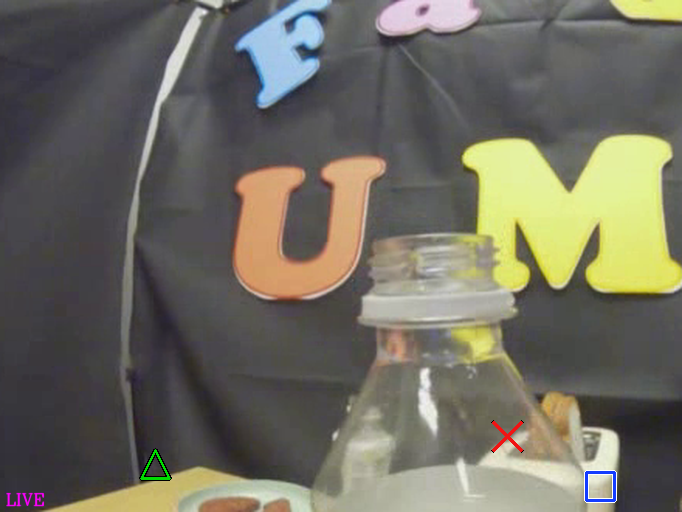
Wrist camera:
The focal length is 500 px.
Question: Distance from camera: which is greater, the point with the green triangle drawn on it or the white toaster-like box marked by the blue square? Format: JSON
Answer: {"value": "point with the green triangle drawn on it"}

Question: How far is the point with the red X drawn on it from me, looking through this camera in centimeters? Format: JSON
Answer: {"value_cm": 8.8}

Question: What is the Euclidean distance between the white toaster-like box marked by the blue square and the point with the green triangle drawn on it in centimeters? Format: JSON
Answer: {"value_cm": 97.8}

